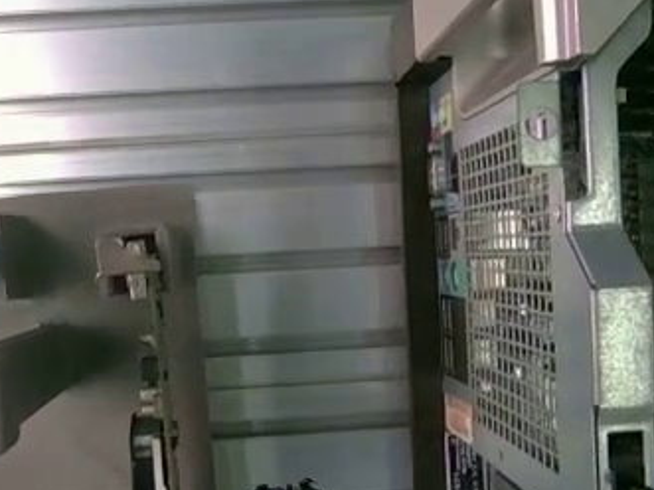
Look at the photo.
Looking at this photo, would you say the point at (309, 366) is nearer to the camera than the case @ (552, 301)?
nope

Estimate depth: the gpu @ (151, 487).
28.5 cm

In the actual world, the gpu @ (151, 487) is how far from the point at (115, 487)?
8.3 cm

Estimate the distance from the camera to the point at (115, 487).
35.6 cm

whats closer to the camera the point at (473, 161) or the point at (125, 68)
the point at (473, 161)

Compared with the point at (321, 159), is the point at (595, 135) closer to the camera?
yep

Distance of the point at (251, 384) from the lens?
37.1 cm

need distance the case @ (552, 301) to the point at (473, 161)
8.5 cm

